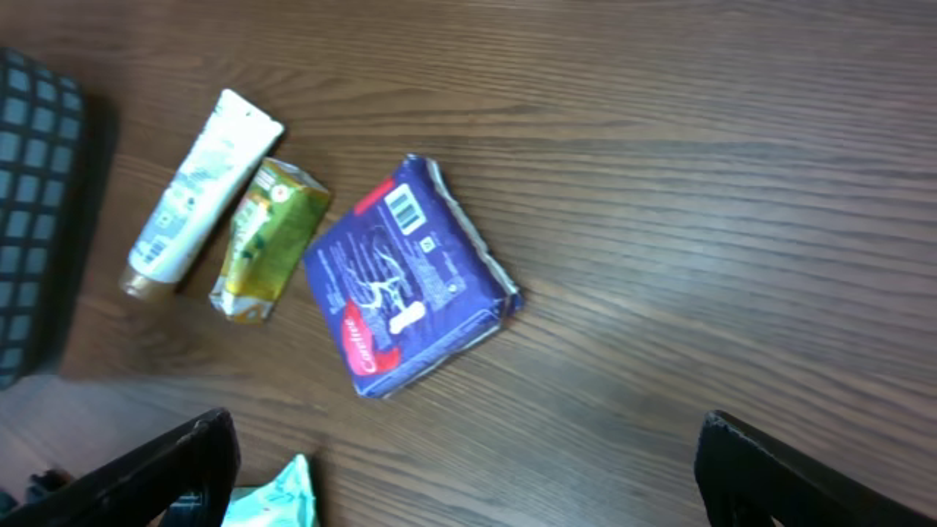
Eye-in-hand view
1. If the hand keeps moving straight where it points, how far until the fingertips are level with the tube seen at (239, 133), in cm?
About 36.8 cm, forward only.
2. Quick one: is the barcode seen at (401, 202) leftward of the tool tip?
yep
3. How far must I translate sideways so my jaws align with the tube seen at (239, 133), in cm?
Roughly 20.8 cm left for the tube seen at (239, 133).
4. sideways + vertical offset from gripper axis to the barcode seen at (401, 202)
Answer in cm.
Aligning the claw with the barcode seen at (401, 202) in the end effector's frame takes 4.4 cm left and 2.7 cm down.
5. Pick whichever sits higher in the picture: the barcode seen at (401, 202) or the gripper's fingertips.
The barcode seen at (401, 202) is higher in the picture.
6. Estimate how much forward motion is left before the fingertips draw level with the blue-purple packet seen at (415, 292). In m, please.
Close to 0.202 m.
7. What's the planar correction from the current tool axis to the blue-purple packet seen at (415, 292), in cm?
In the tool frame, pointing the fingers straight at the blue-purple packet seen at (415, 292) calls for a shift of 3.3 cm left and 7.6 cm down.
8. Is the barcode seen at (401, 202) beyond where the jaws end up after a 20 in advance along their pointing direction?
nope
